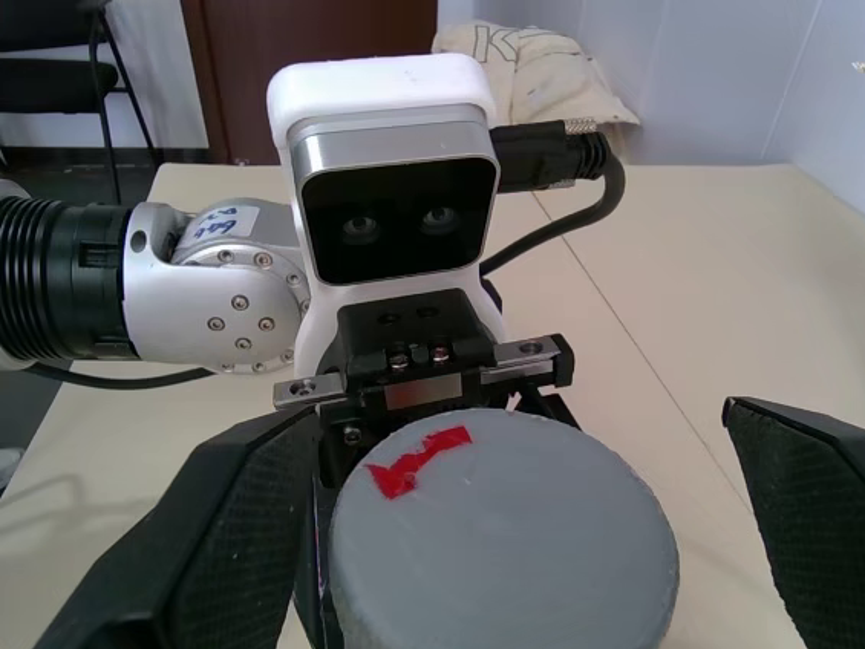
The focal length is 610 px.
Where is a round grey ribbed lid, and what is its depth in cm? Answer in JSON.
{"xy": [505, 593], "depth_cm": 7.2}
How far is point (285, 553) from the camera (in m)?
0.08
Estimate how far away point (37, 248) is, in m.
0.19
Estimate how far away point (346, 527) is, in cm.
7.9
